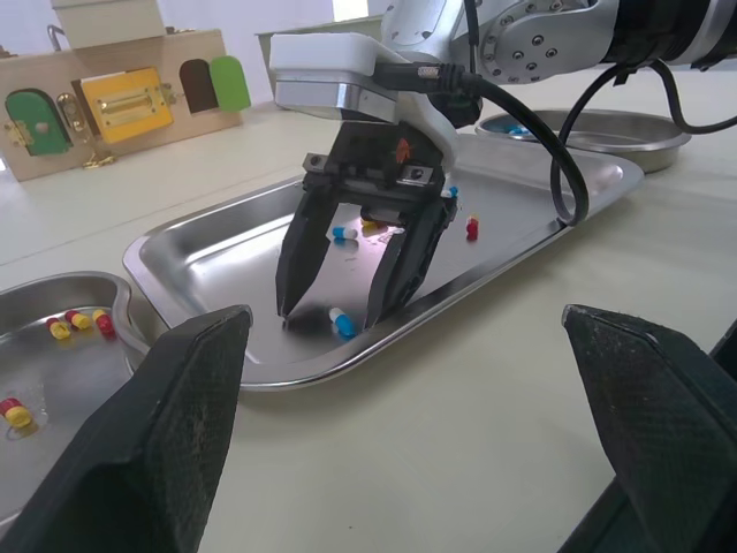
Query: Please tell me the depth of the point at (339, 98) as seen from the camera. I need it in meters. Reply in plain English.
Result: I'd say 0.160 m.
Query: When you look at this picture and think about how far things are from the camera, which would you say is nearer, the point at (357, 45) or the point at (350, 334)? Reply in plain English.
Result: It looks like the point at (357, 45) is nearer.
Query: Between the point at (36, 319) and the point at (274, 354), which is nearer the lens? Reply in plain English.
Result: The point at (274, 354), by the look of it.
Query: From the point at (23, 130), how far is the point at (36, 319) (meters)? Reply in plain English.
Result: approx 0.382 m
Query: Please report the distance between the lens and the point at (50, 130). I need it in meters. Reply in plain English.
Result: I'd estimate 0.522 m.
